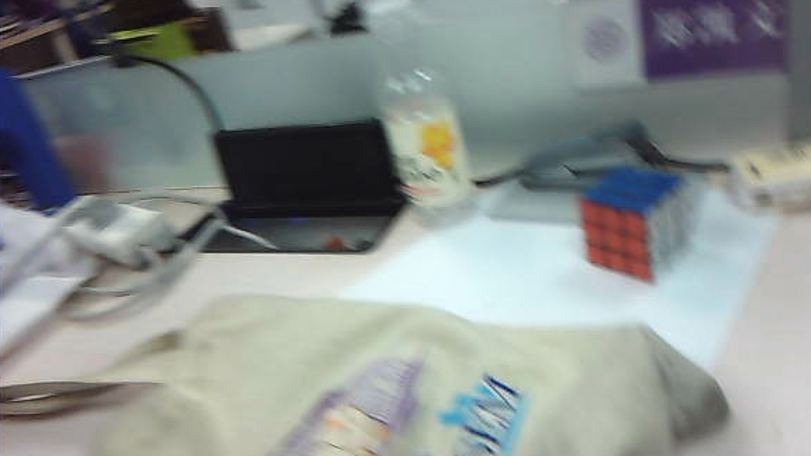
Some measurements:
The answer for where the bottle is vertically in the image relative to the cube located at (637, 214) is up.
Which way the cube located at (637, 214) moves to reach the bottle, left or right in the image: left.
